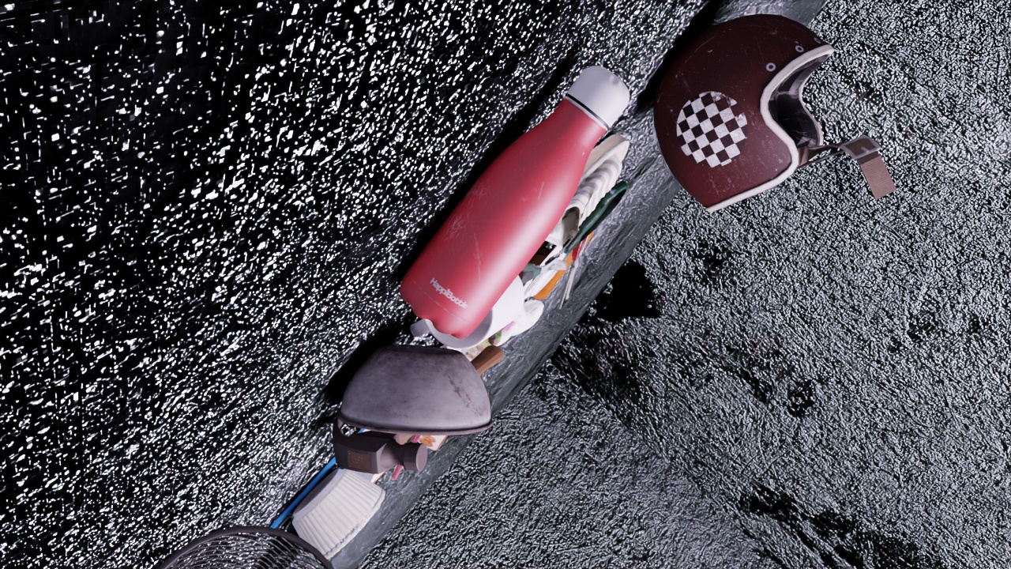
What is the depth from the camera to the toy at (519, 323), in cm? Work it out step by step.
Edge pixels: (540, 300), (498, 346)
Physical size parallel to the image plane ≈ 9.0 cm
Size in pixels = √((540 − 498)² + (346 − 300)²) = 62 px
Focal length ≈ 720 px
Distance from the camera = focal length × physical size ÷ size in pixels = 720 × 9.0 ÷ 62 = 104.5 cm
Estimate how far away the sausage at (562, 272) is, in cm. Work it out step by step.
Edge pixels: (593, 233), (535, 299)
Physical size parallel to the image plane ≈ 14.3 cm
Size in pixels = √((593 − 535)² + (299 − 233)²) = 88 px
Distance from the camera = focal length × physical size ÷ size in pixels = 720 × 14.3 ÷ 88 = 117.0 cm
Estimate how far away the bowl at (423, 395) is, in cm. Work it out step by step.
Edge pixels: (343, 395), (490, 402)
Physical size parallel to the image plane ≈ 13.9 cm
Size in pixels = √((490 − 343)² + (402 − 395)²) = 147 px
Distance from the camera = focal length × physical size ÷ size in pixels = 720 × 13.9 ÷ 147 = 68.1 cm
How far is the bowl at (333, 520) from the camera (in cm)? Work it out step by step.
Edge pixels: (372, 474), (308, 542)
Physical size parallel to the image plane ≈ 11.6 cm
Size in pixels = √((372 − 308)² + (542 − 474)²) = 93 px
Distance from the camera = focal length × physical size ÷ size in pixels = 720 × 11.6 ÷ 93 = 89.8 cm
